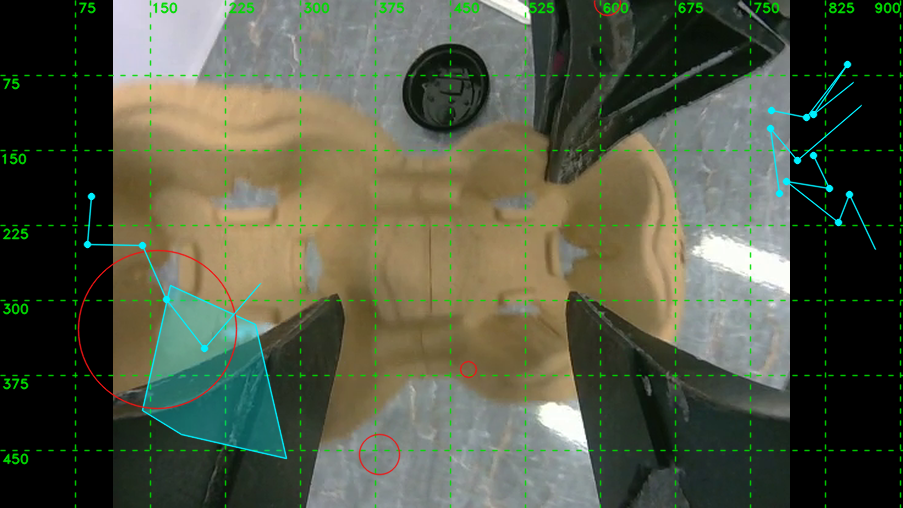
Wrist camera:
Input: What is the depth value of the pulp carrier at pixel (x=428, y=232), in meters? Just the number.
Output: 0.149
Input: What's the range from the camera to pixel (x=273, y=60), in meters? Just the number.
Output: 0.565
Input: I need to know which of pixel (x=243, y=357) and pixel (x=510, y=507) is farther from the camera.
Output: pixel (x=510, y=507)
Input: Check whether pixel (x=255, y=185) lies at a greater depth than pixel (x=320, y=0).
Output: Nope
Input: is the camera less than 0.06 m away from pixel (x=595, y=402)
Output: Nope
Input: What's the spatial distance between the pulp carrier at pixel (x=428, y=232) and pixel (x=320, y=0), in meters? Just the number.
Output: 0.522
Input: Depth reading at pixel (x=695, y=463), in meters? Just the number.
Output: 0.070
